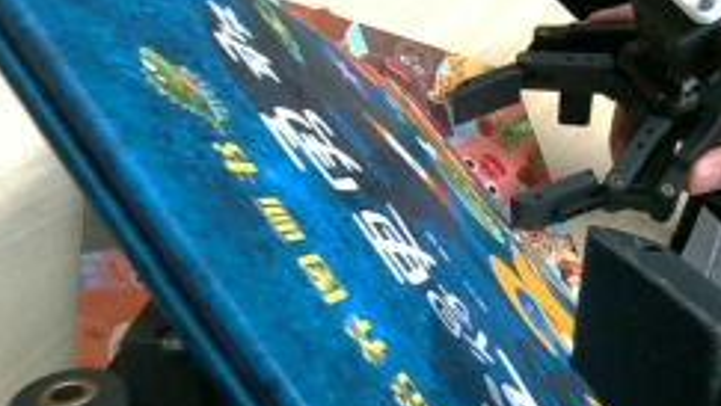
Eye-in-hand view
Length of the straight line joining pixel [476, 51] and pixel [491, 197]? Use cm. No need to be exact.
18
what depth is pixel [416, 81] at
Use cm. No need to be exact.
37
How much distance lies between pixel [437, 13] and pixel [615, 271], point to point? Use cm. No need to be exact.
42
Estimate the camera's range to pixel [556, 34]. Use cm. No need to be exact.
36
Work out how far pixel [31, 265] is from pixel [556, 34]. Use cm. No need to be exact.
28
Depth reading at pixel [437, 13]? Use cm. No need to be exact.
48
